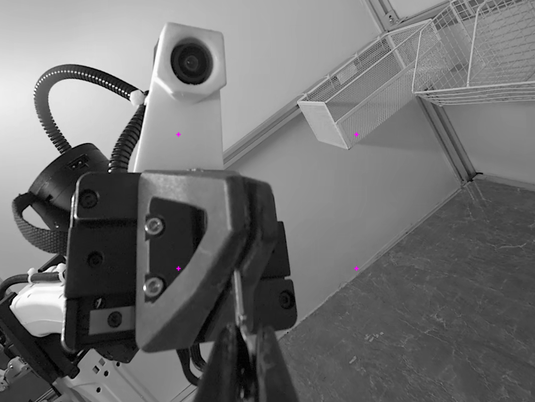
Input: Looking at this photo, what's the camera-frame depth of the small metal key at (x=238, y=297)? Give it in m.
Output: approximately 0.099 m
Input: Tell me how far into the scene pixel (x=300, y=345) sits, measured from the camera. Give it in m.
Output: approximately 0.764 m
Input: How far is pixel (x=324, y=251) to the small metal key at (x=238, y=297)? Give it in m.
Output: approximately 0.759 m
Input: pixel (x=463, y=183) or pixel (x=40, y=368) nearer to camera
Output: pixel (x=40, y=368)
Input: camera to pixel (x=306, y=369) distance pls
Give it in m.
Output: approximately 0.707 m
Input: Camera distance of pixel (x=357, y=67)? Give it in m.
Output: approximately 0.762 m
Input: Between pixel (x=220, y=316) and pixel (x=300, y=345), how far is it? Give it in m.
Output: approximately 0.696 m
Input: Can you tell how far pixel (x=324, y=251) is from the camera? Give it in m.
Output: approximately 0.840 m
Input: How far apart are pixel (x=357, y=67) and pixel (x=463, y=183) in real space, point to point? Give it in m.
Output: approximately 0.396 m
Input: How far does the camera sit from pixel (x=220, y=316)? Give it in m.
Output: approximately 0.117 m
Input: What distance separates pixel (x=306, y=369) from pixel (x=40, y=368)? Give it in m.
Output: approximately 0.471 m
